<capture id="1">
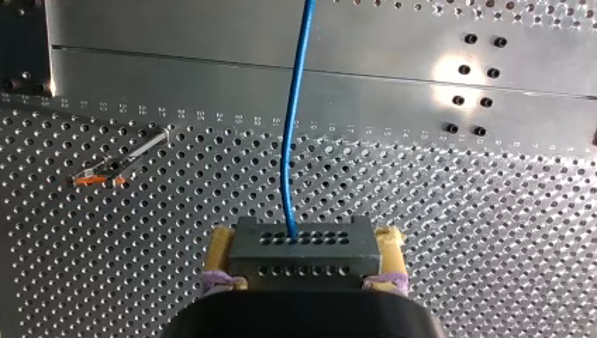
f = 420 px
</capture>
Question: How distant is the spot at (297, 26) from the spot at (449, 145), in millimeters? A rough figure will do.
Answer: 206 mm

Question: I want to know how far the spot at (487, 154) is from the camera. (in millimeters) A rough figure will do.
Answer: 467 mm

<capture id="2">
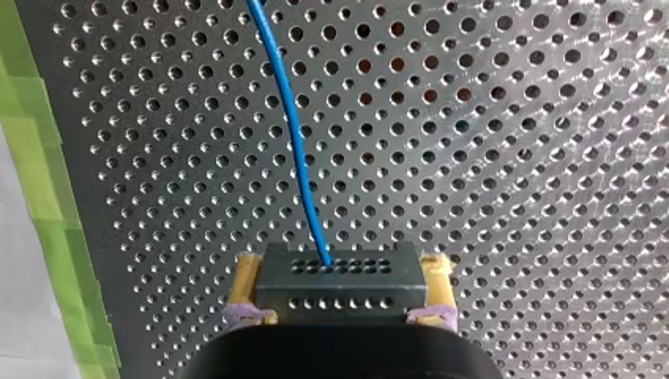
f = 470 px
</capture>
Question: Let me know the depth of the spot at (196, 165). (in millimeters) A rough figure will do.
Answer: 330 mm

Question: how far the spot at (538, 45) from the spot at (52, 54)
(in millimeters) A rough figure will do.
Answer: 296 mm

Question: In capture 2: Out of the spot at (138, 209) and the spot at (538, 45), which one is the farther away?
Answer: the spot at (138, 209)

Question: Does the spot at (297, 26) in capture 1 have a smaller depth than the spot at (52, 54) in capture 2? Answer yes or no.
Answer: no

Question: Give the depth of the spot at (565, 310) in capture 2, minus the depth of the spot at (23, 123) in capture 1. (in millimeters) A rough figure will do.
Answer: -99 mm

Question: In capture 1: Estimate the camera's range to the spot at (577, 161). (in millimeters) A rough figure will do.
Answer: 470 mm

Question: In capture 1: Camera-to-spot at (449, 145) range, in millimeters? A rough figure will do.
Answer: 463 mm

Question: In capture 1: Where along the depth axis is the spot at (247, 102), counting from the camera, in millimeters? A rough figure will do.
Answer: 446 mm

